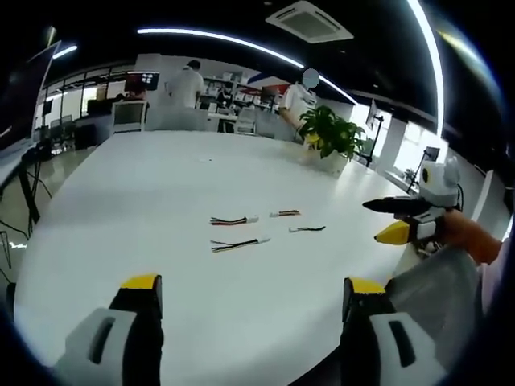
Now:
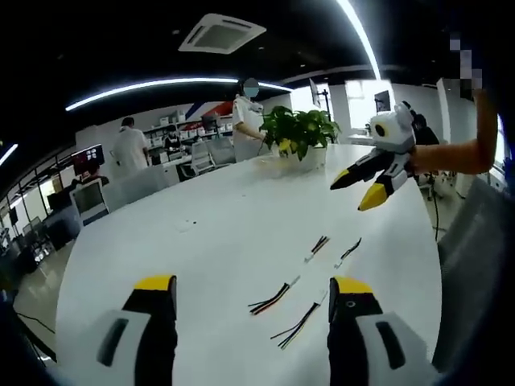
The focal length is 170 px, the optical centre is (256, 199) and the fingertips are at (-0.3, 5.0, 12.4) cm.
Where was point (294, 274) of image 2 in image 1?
[255, 215]
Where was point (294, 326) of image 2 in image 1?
[231, 244]
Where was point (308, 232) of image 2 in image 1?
[287, 202]
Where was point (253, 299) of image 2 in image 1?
[217, 216]
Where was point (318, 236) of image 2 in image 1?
[292, 208]
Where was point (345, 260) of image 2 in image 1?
[301, 232]
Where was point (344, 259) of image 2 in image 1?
[300, 231]
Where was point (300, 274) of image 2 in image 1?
[259, 217]
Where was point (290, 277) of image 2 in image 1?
[251, 215]
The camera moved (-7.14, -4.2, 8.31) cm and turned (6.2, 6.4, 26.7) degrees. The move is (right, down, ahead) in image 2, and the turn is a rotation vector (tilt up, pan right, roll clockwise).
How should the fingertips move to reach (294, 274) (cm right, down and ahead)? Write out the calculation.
Same point in image 1: (255, 215)
Lens distortion: too large to triangulate
Depth ~ 24.4 cm
Right of the camera ~ 6.0 cm
Down from the camera ~ 11.8 cm
From the fingertips = (right, down, depth) - fingertips = (6.0, 11.8, 24.4) - (-0.3, 5.0, 12.4) = (6.3, 6.8, 12.0) cm
Between the fingers? no
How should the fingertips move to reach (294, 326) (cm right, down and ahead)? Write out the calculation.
Same point in image 1: (231, 244)
Lens distortion: too large to triangulate
Depth ~ 16.0 cm
Right of the camera ~ 4.7 cm
Down from the camera ~ 15.5 cm
From the fingertips = (right, down, depth) - fingertips = (4.7, 15.5, 16.0) - (-0.3, 5.0, 12.4) = (5.0, 10.5, 3.6) cm
Between the fingers? no
